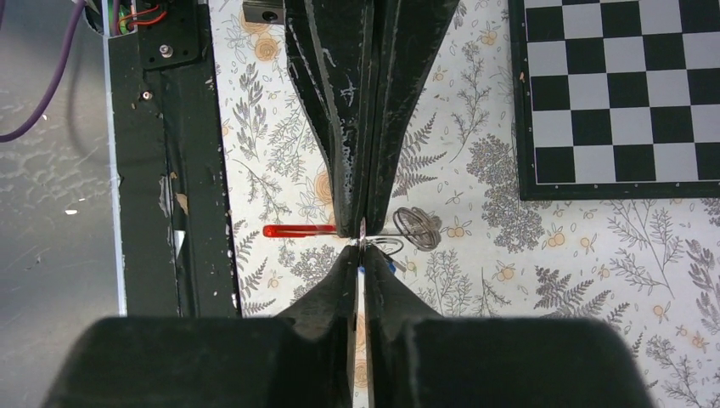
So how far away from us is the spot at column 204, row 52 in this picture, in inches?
16.2 inches

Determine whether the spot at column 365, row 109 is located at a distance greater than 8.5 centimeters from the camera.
yep

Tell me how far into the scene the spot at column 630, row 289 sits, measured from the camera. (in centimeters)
34.3 centimeters

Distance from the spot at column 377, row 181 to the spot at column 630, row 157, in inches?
13.0 inches

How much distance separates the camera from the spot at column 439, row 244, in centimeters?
36.5 centimeters

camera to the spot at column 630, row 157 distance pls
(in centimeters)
33.8 centimeters

